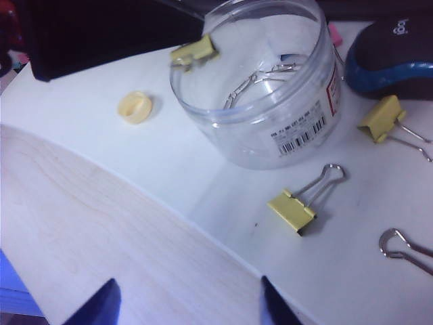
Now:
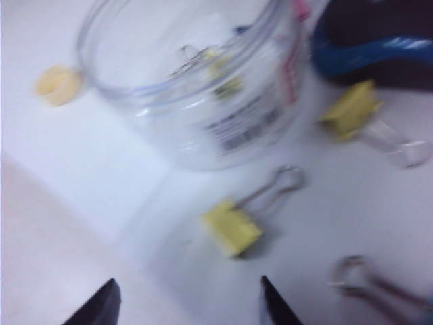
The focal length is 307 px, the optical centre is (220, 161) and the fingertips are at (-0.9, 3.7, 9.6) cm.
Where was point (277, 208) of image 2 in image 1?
[326, 196]
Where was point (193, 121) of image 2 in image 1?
[258, 132]
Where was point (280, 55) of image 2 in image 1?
[324, 79]
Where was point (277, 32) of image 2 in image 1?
[322, 62]
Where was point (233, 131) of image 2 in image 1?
[288, 138]
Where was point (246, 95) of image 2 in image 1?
[299, 111]
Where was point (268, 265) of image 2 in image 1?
[324, 239]
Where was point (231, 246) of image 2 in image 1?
[291, 226]
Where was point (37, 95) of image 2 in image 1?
[120, 115]
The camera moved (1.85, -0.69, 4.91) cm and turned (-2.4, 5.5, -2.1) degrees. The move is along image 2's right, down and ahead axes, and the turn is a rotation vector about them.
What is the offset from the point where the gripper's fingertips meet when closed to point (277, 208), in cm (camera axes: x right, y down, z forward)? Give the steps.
Same point in image 1: (326, 196)
Lens distortion: small
Without the rotation = (326, 196) rotated by (2.4, -5.5, 2.1) degrees = (293, 185)
Disparity in y = 185 − 208 = -23 px
Pixels from centre = 185 − 161 = 24 px
Depth = (focal length × move down − pixels from centre × move ahead) / disparity = (307 × (-0.69) − 24 × 4.91) / (-23) = (-211.83 − 117.84) / (-23) = -329.67 / (-23) = 14.3 cm
Right of the camera = (x − centre x) × depth / focal length = (277 − 220) × 14.3 / 307 = 2.7 cm
Down from the camera = (y − centre y) × depth / focal length = (208 − 161) × 14.3 / 307 = 2.2 cm
From the fingertips = (right, down, depth) − fingertips = (2.7, 2.2, 14.3) − (-0.9, 3.7, 9.6) = (3.6, -1.5, 4.7) cm
If I closed now, would that point be between the fingertips? no
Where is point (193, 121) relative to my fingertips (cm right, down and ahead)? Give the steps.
Same point in image 1: (258, 132)
Lens distortion: small
Without the rotation = (258, 132) rotated by (2.4, -5.5, 2.1) degrees = (230, 120)
Disparity in x = 230 − 193 = 37 px
Pixels from centre = 230 − 220 = 10 px
Depth = (focal length × move right − pixels from centre × move ahead) / disparity = (307 × 1.85 − 10 × 4.91) / 37 = (567.95 − 49.1) / 37 = 518.85 / 37 = 14.0 cm
Right of the camera = (x − centre x) × depth / focal length = (193 − 220) × 14.0 / 307 = -1.2 cm
Down from the camera = (y − centre y) × depth / focal length = (121 − 161) × 14.0 / 307 = -1.8 cm
From the fingertips = (right, down, depth) − fingertips = (-1.2, -1.8, 14.0) − (-0.9, 3.7, 9.6) = (-0.3, -5.5, 4.4) cm
If I closed now, would that point be between the fingertips? no
